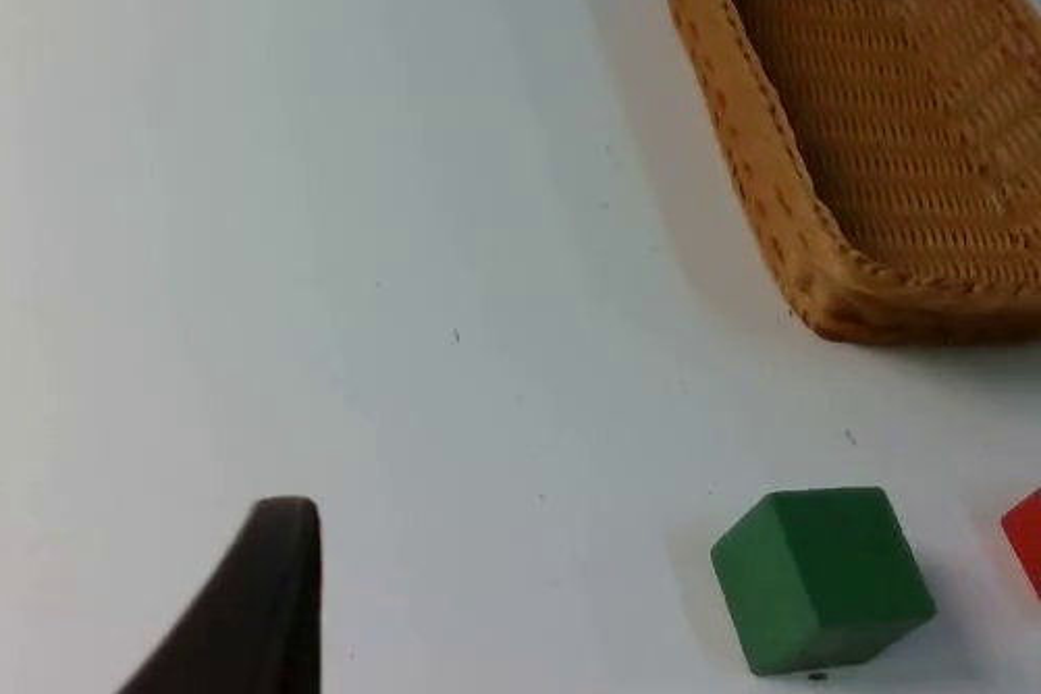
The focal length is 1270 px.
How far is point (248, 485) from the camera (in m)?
0.47
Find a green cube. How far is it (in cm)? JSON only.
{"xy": [821, 580], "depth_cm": 44.3}
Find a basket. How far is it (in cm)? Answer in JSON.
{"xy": [859, 30], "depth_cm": 74.1}
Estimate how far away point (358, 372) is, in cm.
51.4
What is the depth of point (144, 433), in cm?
47.5
